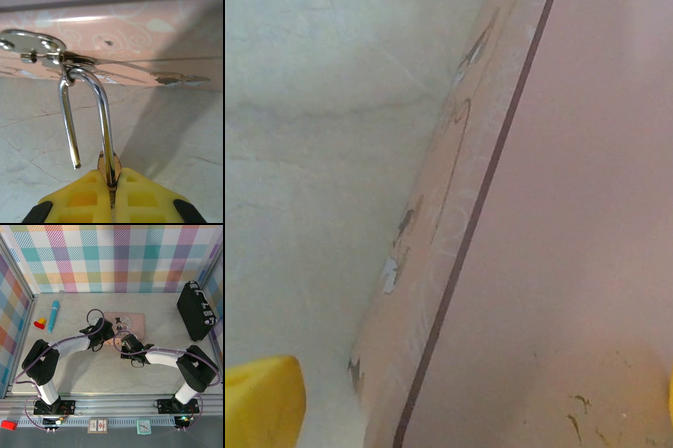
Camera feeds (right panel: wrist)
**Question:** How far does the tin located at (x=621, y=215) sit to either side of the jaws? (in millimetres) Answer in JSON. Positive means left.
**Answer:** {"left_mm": -28}

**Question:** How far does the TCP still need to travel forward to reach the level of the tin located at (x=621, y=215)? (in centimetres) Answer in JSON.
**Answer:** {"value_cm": 1.8}

